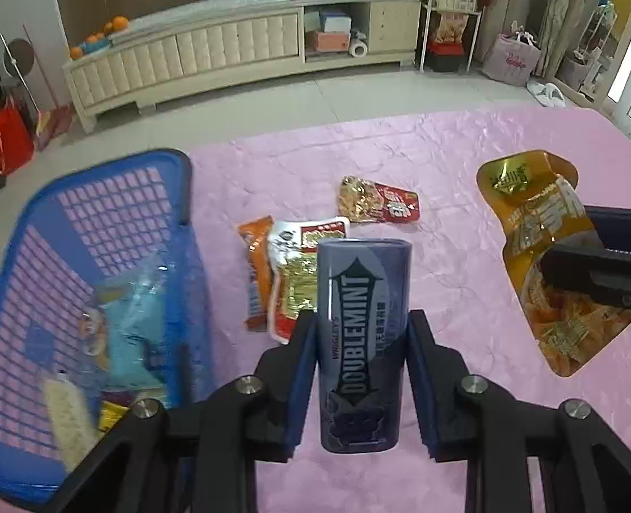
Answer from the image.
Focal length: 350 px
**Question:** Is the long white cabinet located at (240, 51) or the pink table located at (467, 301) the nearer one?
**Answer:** the pink table

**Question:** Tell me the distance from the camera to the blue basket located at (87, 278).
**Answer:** 11.8 inches

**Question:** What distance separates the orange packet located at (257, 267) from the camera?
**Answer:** 12.5 inches

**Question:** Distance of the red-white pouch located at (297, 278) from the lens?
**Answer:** 12.2 inches

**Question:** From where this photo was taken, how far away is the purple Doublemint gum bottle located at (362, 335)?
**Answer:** 4.0 inches

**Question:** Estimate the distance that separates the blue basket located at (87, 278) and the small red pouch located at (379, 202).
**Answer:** 12.6 inches

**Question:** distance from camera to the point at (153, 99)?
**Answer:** 53.6 inches

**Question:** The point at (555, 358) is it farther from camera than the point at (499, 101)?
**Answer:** no

